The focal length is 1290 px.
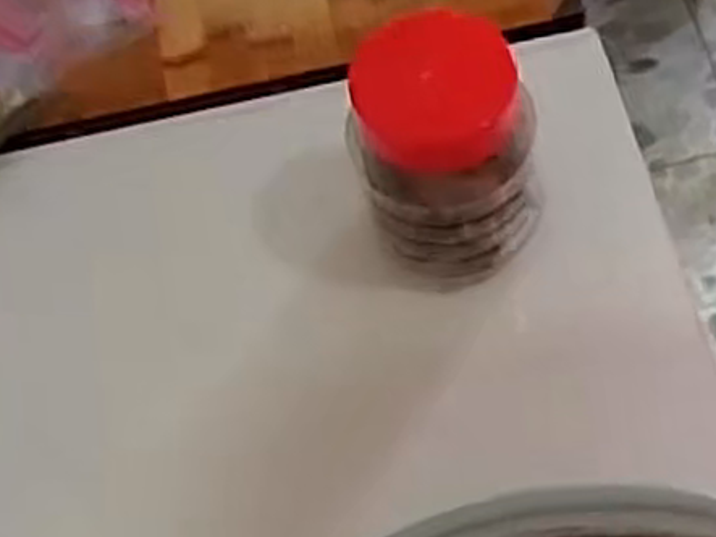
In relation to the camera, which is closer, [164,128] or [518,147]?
[518,147]

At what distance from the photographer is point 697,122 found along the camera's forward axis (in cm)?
155.7

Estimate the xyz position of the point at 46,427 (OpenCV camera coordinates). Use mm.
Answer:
(-138, 72, 611)

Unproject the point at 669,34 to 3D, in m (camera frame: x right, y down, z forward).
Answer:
(0.407, -0.307, 1.654)

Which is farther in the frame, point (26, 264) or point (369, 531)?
point (26, 264)

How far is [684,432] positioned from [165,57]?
1.122 ft

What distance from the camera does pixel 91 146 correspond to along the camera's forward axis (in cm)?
69.4

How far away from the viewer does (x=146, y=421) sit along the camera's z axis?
24.01 inches

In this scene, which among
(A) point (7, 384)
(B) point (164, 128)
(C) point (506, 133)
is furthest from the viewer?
(B) point (164, 128)

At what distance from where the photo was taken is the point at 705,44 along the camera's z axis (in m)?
1.638

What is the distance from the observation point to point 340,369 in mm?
611

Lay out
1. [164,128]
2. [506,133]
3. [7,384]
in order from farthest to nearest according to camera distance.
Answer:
[164,128]
[7,384]
[506,133]

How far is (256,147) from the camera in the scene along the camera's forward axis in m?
0.681

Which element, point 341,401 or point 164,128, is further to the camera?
point 164,128

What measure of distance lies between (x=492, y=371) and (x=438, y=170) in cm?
11.2

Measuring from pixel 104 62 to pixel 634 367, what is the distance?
32.3 centimetres

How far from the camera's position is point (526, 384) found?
60.8 cm

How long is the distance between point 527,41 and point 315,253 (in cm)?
16.9

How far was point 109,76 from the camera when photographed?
0.708 m

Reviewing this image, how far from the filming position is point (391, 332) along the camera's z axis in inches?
24.30

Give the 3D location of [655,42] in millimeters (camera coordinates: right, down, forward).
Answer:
(385, -294, 1645)

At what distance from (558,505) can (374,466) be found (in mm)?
166

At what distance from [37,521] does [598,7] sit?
1258 mm
